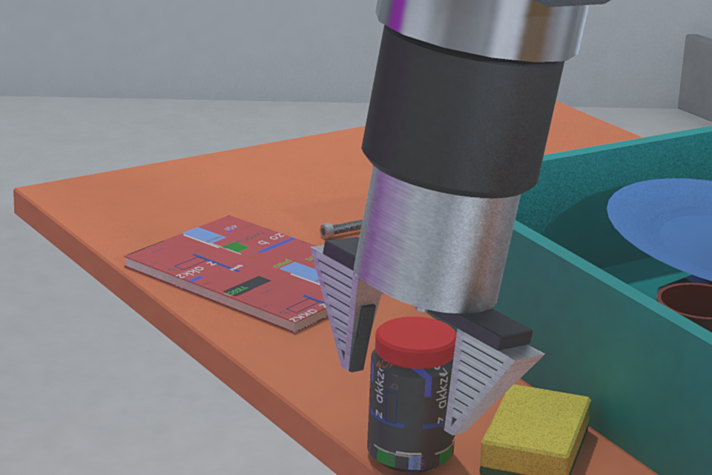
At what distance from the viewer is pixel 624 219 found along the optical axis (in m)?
1.425

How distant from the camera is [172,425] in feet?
9.445

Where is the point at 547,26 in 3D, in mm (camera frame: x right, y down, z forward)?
(65, -71, 571)

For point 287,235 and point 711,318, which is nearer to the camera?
point 711,318

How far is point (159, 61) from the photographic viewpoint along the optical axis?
14.832 feet

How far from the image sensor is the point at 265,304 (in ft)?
4.734

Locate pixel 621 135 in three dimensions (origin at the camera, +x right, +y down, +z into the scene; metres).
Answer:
(0.305, -0.117, 1.934)

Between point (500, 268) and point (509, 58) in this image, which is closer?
point (509, 58)

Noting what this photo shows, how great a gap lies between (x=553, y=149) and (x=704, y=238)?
18.06 inches

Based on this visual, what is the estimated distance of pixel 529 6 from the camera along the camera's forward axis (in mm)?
566

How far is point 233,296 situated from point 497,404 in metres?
0.270

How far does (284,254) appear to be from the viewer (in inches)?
60.91

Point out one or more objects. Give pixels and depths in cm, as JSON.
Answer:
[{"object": "jar", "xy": [410, 394], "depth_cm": 118.0}, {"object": "book", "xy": [240, 271], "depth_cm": 150.7}]

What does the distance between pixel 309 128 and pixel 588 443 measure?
10.354ft

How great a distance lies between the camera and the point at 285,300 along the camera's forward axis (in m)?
1.451

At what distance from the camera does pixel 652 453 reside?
48.13 inches

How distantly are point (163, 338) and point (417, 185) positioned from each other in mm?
2638

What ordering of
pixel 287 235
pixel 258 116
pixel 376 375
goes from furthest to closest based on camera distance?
pixel 258 116 > pixel 287 235 > pixel 376 375
